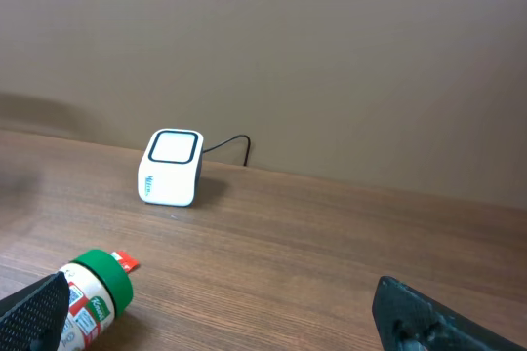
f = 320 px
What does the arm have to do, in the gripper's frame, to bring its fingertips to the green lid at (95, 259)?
Shift 10.6 centimetres to the left, 10.3 centimetres down and 13.7 centimetres forward.
